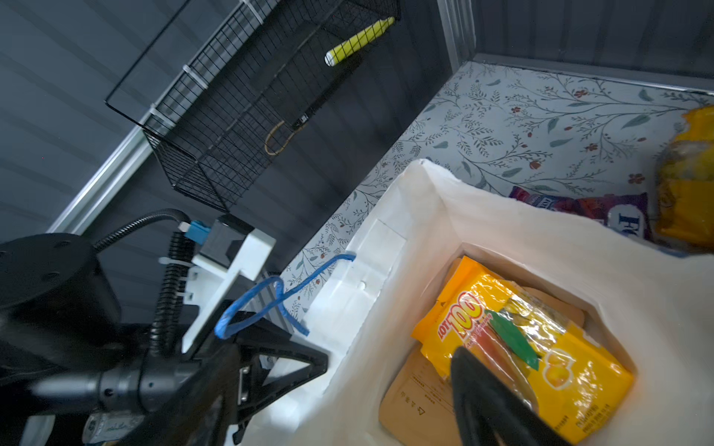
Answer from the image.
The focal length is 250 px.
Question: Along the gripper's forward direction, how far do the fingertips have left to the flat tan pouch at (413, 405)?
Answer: 5.2 inches.

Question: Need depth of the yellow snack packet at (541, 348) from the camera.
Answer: 9.6 inches.

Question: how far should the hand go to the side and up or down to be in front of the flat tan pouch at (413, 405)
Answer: Right by 3.8 inches, down by 11.0 inches.

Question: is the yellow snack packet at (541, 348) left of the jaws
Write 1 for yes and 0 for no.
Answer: 0

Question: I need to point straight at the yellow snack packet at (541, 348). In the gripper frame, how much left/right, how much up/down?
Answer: Right by 7.7 inches, down by 5.1 inches.

